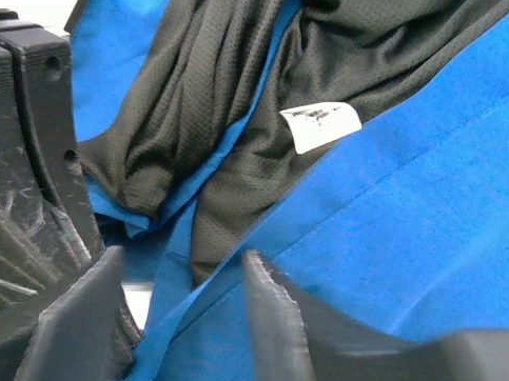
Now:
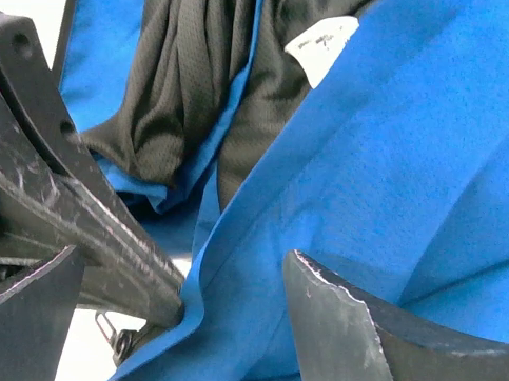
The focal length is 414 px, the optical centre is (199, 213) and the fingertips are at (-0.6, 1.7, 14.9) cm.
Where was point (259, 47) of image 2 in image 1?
[260, 104]
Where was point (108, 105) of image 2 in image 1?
[96, 121]
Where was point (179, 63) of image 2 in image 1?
[183, 100]
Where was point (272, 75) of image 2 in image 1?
[266, 134]
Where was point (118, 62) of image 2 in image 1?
[115, 80]
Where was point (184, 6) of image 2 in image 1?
[197, 47]
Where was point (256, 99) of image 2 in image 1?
[247, 152]
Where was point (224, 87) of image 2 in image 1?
[220, 132]
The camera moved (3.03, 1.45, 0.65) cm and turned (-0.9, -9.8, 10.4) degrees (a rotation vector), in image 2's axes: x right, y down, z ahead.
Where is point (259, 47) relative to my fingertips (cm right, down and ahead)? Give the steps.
In image 1: (260, 104)
Lens distortion: small
With the camera's turn undone = (260, 104) rotated by (0.9, 9.8, -10.4) degrees = (312, 77)
Disparity in x = 312 - 259 = 53 px
Pixels from centre = 312 - 199 = 113 px
Depth = (focal length * move right - pixels from centre * move ahead) / disparity = (414 * 3.03 - 113 * 0.65) / 53 = (1254.42 - 73.45) / 53 = 1180.97 / 53 = 22.3 cm
Right of the camera = (x - centre x) * depth / focal length = (259 - 199) * 22.3 / 414 = 3.2 cm
Down from the camera = (y - centre y) * depth / focal length = (47 - 213) * 22.3 / 414 = -8.9 cm
Offset = (right, down, depth) - fingertips = (3.2, -8.9, 22.3) - (-0.6, 1.7, 14.9) = (3.8, -10.6, 7.4) cm
Between the fingers? no
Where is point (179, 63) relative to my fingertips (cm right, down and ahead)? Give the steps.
In image 1: (183, 100)
Lens distortion: small
With the camera's turn undone = (183, 100) rotated by (0.9, 9.8, -10.4) degrees = (233, 91)
Disparity in x = 233 - 179 = 54 px
Pixels from centre = 233 - 199 = 34 px
Depth = (focal length * move right - pixels from centre * move ahead) / disparity = (414 * 3.03 - 34 * 0.65) / 54 = (1254.42 - 22.1) / 54 = 1232.32 / 54 = 22.8 cm
Right of the camera = (x - centre x) * depth / focal length = (179 - 199) * 22.8 / 414 = -1.1 cm
Down from the camera = (y - centre y) * depth / focal length = (63 - 213) * 22.8 / 414 = -8.3 cm
Offset = (right, down, depth) - fingertips = (-1.1, -8.3, 22.8) - (-0.6, 1.7, 14.9) = (-0.5, -10.0, 7.9) cm
Between the fingers? no
